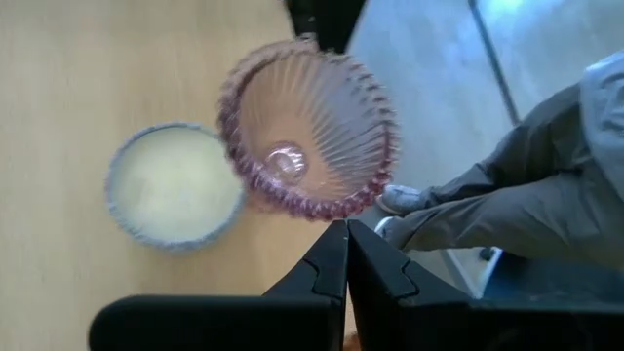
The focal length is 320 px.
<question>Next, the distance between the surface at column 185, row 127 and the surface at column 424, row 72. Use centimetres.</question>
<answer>It comes to 163 centimetres.</answer>
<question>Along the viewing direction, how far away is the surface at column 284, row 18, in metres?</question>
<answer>Somewhere near 0.23 metres.</answer>
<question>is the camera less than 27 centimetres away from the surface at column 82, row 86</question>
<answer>yes</answer>
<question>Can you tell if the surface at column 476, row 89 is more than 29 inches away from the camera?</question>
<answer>yes</answer>
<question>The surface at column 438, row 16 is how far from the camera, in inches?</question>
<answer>Depth: 69 inches.</answer>
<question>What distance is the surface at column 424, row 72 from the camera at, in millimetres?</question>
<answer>1584 millimetres or so.</answer>
